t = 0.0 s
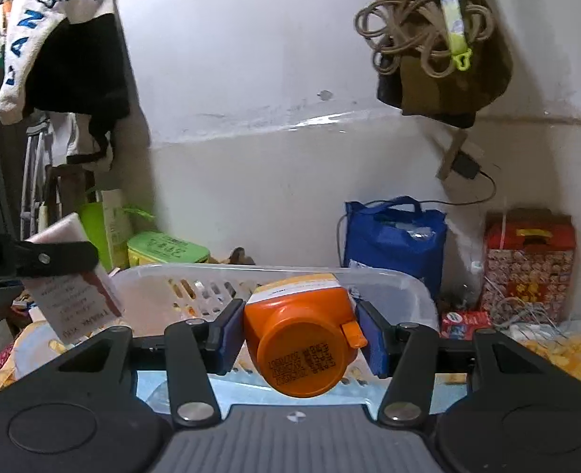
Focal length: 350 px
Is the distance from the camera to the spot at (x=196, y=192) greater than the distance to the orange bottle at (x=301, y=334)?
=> yes
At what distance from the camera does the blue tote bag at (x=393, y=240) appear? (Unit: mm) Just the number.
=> 768
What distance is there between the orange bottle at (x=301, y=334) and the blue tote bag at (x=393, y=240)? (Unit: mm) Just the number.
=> 696
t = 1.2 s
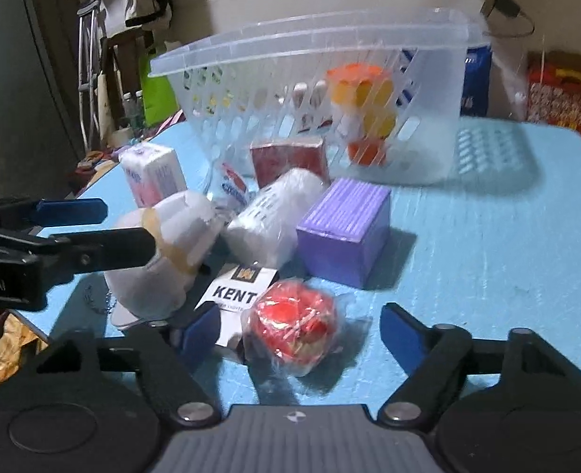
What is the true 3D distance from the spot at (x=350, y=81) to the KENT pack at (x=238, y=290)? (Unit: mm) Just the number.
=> 155
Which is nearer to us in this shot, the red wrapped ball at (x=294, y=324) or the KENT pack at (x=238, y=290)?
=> red wrapped ball
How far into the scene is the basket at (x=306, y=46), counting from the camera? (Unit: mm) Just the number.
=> 205
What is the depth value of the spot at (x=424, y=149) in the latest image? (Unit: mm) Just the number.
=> 242
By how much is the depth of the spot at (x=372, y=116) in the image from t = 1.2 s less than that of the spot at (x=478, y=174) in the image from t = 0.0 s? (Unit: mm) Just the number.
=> 529
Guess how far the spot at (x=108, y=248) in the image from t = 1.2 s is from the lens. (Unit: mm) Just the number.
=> 140
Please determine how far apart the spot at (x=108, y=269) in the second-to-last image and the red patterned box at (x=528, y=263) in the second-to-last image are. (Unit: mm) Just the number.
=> 1219
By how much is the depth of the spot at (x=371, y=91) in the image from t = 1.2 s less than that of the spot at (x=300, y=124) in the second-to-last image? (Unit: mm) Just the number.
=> 678
